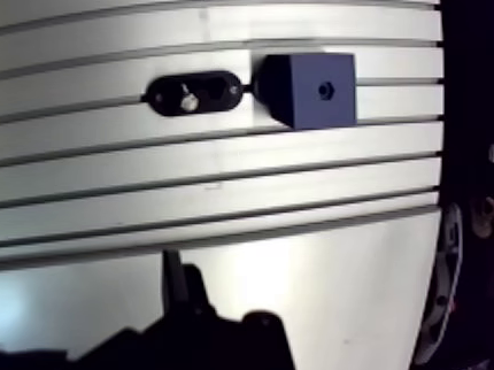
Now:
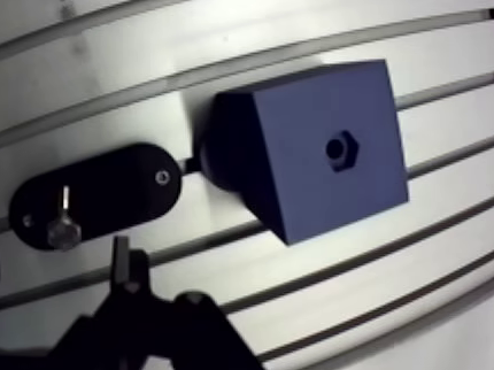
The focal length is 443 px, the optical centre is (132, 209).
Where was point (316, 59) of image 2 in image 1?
[321, 48]
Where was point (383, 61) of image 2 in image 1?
[353, 54]
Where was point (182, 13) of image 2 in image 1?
[258, 9]
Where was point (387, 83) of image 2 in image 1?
[352, 65]
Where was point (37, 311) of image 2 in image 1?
[145, 154]
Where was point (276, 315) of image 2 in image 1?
[277, 185]
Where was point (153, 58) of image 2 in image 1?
[239, 29]
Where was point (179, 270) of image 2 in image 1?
[231, 144]
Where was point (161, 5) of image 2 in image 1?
[247, 2]
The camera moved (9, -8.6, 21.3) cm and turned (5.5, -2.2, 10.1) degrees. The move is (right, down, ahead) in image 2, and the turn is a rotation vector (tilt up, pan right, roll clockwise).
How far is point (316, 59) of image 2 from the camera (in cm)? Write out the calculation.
Same point in image 1: (321, 48)
Lens distortion: too large to triangulate
Depth ~ 24.4 cm
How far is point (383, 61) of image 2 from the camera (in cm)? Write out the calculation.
Same point in image 1: (353, 54)
Lens distortion: too large to triangulate
Depth ~ 17.7 cm
